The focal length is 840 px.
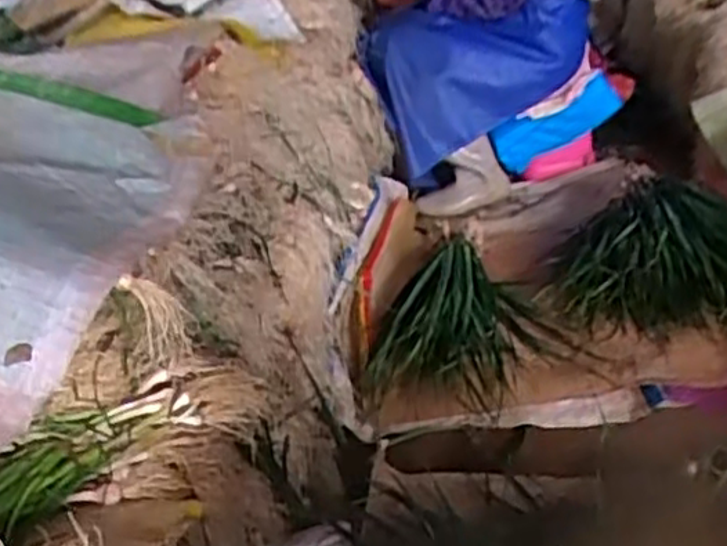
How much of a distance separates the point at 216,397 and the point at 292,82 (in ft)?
2.385

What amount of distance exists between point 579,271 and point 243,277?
0.829m

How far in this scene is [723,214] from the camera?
1.585 meters

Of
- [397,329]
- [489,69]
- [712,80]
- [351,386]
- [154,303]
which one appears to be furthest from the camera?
[712,80]

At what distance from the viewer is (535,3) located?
2164 millimetres

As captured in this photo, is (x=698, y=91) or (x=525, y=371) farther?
(x=698, y=91)

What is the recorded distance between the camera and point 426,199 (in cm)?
201.9

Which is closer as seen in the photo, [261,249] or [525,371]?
[261,249]

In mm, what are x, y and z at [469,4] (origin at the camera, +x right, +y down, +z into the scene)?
(276, -701, 2207)

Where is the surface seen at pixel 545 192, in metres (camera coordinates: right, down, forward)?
(0.475, -0.210, 2.206)

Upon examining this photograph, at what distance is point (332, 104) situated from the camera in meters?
1.451

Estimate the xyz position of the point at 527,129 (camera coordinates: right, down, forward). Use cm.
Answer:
(42.4, -37.2, 218.7)

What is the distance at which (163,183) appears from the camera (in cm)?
79.0

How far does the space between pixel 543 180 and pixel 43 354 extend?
1776 millimetres

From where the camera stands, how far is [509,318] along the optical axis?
4.958 ft

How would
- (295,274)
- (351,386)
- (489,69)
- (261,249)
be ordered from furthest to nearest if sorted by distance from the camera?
(489,69) > (351,386) > (295,274) > (261,249)

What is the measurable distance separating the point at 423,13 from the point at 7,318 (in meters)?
1.879

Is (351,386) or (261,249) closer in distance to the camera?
(261,249)

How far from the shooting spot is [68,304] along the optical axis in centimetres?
63.1

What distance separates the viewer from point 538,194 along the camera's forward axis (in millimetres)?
2206

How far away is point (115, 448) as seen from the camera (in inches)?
26.68

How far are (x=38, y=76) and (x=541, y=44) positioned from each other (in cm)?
157.2

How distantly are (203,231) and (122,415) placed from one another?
0.777 ft
